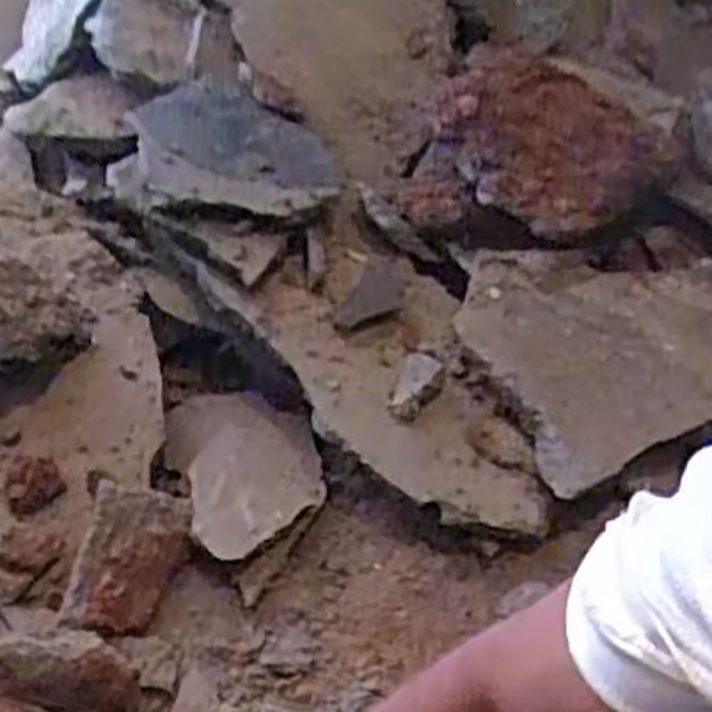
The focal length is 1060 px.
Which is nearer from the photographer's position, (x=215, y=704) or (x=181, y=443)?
(x=215, y=704)

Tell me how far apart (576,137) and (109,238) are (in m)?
0.435

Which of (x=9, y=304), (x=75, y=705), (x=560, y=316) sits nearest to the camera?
(x=75, y=705)

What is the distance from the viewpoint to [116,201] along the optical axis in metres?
0.961

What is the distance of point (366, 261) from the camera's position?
99.3cm

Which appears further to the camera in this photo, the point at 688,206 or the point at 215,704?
the point at 688,206

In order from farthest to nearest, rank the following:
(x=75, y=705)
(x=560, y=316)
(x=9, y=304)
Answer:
(x=560, y=316) → (x=9, y=304) → (x=75, y=705)

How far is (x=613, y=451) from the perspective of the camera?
0.926m

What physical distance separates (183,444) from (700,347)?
1.517 feet

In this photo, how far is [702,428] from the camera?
93.7 cm

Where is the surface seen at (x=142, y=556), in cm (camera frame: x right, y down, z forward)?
(-17.5, 16.5, 85.0)

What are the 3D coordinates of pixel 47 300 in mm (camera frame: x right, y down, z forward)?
(-270, -49, 917)

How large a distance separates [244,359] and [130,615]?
0.273 meters

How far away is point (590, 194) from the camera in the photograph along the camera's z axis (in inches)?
39.88

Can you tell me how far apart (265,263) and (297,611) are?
0.307 meters

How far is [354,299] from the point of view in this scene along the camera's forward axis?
96.9 cm

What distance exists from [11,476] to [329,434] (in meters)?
0.276

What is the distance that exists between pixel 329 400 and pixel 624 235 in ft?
1.056

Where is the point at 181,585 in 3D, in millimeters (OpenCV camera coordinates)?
(-144, 189, 854)

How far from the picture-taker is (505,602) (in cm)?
88.7

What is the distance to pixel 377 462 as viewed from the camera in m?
0.893

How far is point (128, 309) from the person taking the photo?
96.6 cm
